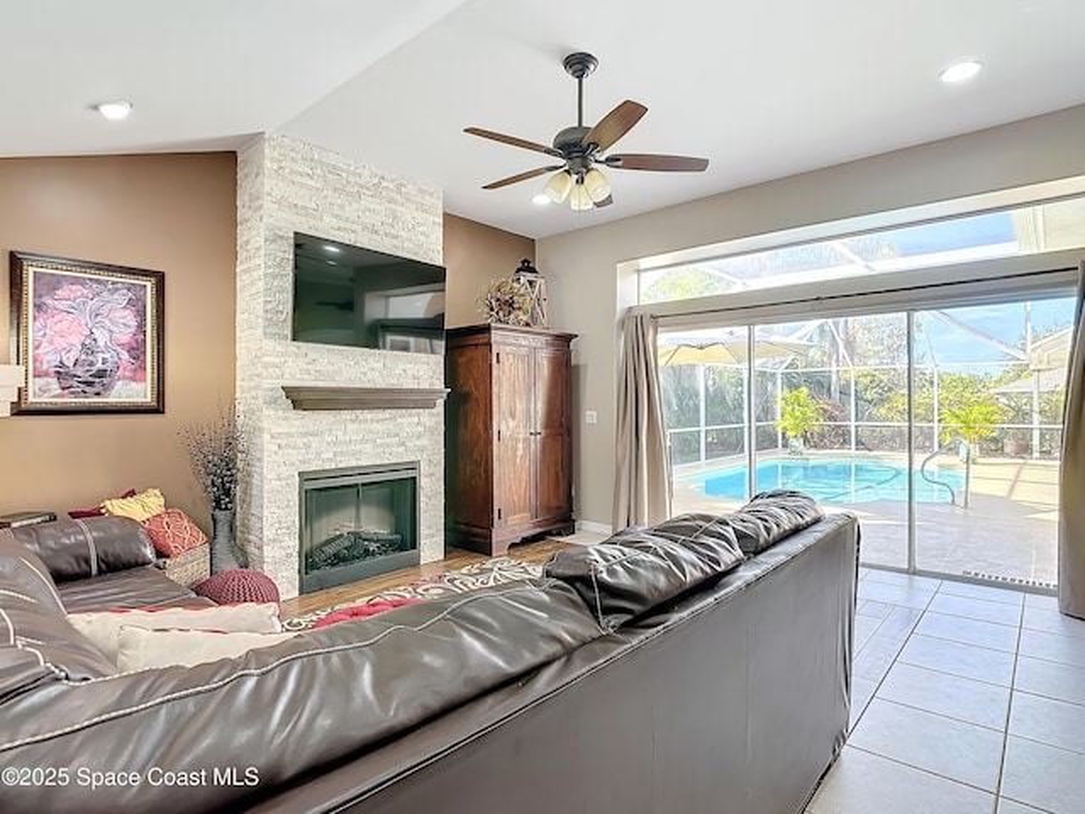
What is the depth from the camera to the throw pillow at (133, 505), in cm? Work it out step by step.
Edges: (103, 513), (164, 496)
Actual span parallel to the image plane ≈ 38.0 cm
Apparent span = √((164 − 103)² + (513 − 496)²) = 63 px
Focal length ≈ 580 px
Depth = focal length × actual span / apparent span = 580 × 38.0 / 63 = 349.8 cm
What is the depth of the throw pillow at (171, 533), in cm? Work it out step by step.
Edges: (157, 555), (203, 531)
Actual span parallel to the image plane ≈ 30.6 cm
Apparent span = √((203 − 157)² + (555 − 531)²) = 52 px
Depth = focal length × actual span / apparent span = 580 × 30.6 / 52 = 341.3 cm
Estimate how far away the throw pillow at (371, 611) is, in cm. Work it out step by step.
Edges: (312, 626), (420, 599)
Actual span parallel to the image plane ≈ 25.5 cm
Apparent span = √((420 − 312)² + (626 − 599)²) = 111 px
Depth = focal length × actual span / apparent span = 580 × 25.5 / 111 = 133.2 cm
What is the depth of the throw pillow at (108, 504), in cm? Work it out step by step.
Edges: (72, 518), (137, 494)
Actual span parallel to the image plane ≈ 40.3 cm
Apparent span = √((137 − 72)² + (518 − 494)²) = 69 px
Depth = focal length × actual span / apparent span = 580 × 40.3 / 69 = 338.8 cm
